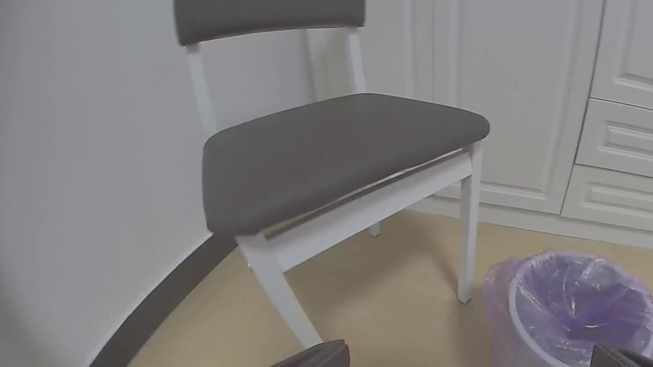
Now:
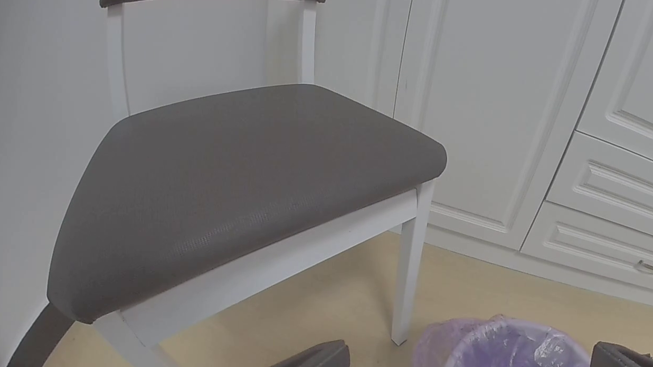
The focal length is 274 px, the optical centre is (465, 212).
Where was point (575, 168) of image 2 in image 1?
[595, 130]
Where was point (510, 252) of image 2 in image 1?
[552, 217]
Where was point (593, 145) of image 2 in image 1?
[607, 107]
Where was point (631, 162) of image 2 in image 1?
[644, 116]
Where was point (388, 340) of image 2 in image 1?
[455, 300]
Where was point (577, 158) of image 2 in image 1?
[595, 121]
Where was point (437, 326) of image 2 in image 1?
[499, 264]
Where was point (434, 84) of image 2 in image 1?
[464, 78]
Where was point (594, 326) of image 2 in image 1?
[638, 275]
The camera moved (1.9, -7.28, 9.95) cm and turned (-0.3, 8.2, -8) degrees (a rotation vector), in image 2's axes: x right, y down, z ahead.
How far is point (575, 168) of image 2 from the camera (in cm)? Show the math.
Match in image 1: (595, 130)
Lens distortion: too large to triangulate
Estimated depth ≈ 59.9 cm
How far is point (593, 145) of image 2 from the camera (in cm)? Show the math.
Match in image 1: (607, 107)
Lens distortion: too large to triangulate
Estimated depth ≈ 56.2 cm
